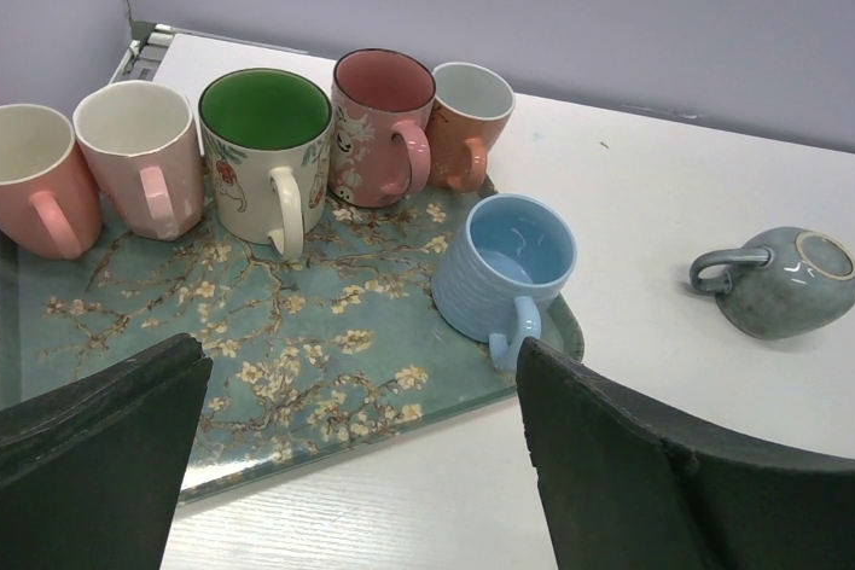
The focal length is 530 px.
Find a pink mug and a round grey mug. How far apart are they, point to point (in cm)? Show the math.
Pink mug: at (384, 86), depth ~ 45.8 cm
Round grey mug: at (785, 286), depth ~ 44.6 cm
Gap across the image ~ 38.7 cm
Depth gap = 45.8 - 44.6 = 1.2 cm
Total distance = sqrt(gap across the image**2 + depth gap**2) = sqrt(38.7**2 + 1.2**2) = 38.7 cm
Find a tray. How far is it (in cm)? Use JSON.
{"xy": [344, 364], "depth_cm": 41.6}
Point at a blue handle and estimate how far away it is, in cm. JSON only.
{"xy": [505, 349], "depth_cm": 41.5}
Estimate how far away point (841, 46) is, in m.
0.590
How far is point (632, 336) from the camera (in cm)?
47.9
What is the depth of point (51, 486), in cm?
8.0
